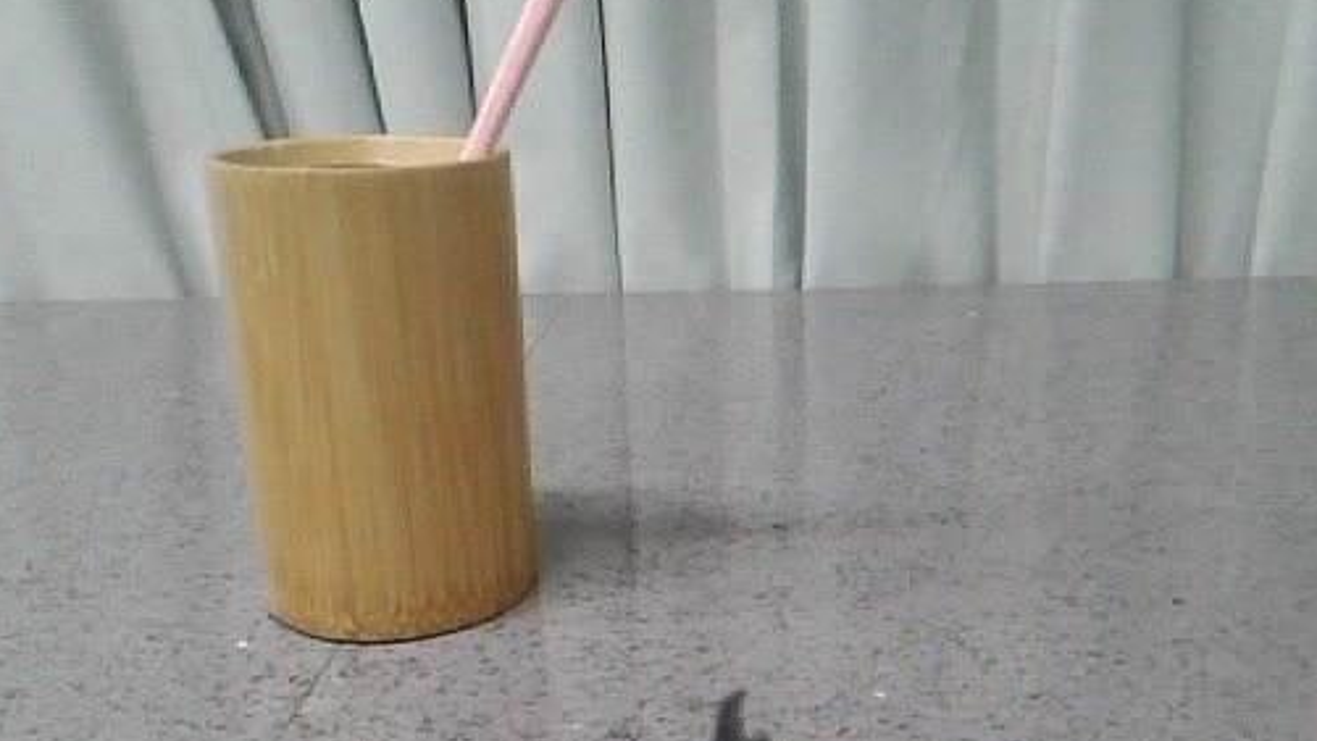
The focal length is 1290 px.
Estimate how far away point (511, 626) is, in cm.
37.1
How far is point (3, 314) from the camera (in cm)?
77.1
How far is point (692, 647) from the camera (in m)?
0.36
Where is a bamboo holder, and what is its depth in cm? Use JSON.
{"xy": [379, 384], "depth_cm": 33.7}
